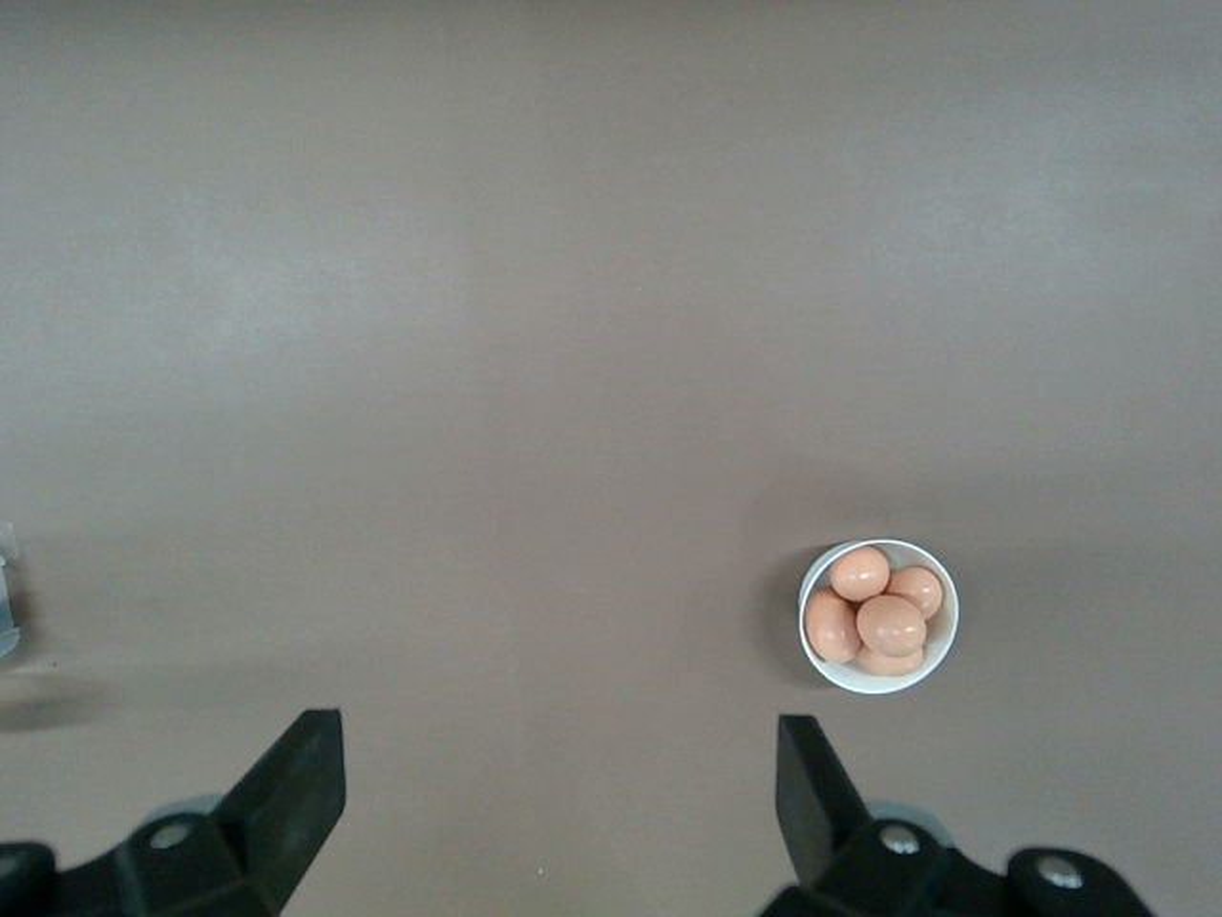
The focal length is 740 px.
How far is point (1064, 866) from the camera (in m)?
0.095
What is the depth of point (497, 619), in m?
0.582
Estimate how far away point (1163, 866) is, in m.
0.613
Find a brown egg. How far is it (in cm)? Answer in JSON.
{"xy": [833, 635], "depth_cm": 53.6}
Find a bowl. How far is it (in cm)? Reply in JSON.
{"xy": [850, 677], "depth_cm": 54.9}
